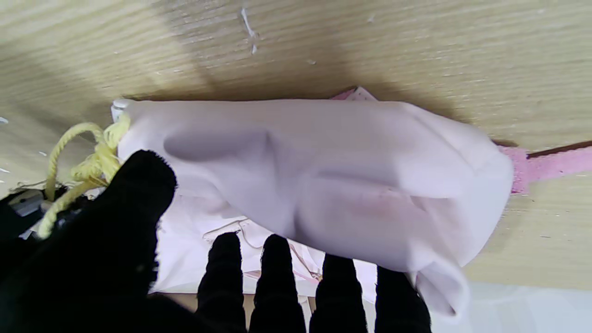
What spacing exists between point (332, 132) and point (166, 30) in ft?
0.311

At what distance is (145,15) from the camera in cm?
11.7

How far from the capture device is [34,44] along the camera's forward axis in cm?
14.0

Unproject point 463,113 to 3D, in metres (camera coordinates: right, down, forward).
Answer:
(0.099, -0.032, 0.141)

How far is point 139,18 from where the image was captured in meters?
0.118

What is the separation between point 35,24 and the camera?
12.8 centimetres

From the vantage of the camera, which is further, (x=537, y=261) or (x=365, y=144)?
(x=537, y=261)

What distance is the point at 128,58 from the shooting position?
0.141 metres

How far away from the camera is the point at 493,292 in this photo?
44.9cm

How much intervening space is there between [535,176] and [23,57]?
339mm

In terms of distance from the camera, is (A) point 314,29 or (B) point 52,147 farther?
(B) point 52,147

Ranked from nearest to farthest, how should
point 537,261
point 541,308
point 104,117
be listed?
1. point 104,117
2. point 537,261
3. point 541,308

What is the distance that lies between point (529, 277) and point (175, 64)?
564 mm

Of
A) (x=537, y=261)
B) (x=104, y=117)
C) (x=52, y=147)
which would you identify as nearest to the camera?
(x=104, y=117)

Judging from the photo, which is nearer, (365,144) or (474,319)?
(365,144)

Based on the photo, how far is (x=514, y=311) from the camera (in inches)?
16.70

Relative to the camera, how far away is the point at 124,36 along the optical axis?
0.128 m

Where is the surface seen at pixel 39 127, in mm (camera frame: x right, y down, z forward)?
(-224, -39, 225)

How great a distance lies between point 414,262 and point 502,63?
9.8 cm

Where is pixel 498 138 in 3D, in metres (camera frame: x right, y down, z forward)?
(0.130, -0.020, 0.153)

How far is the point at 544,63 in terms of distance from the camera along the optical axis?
109mm

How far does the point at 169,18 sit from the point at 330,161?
9.9cm

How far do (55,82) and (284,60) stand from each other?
0.159 metres
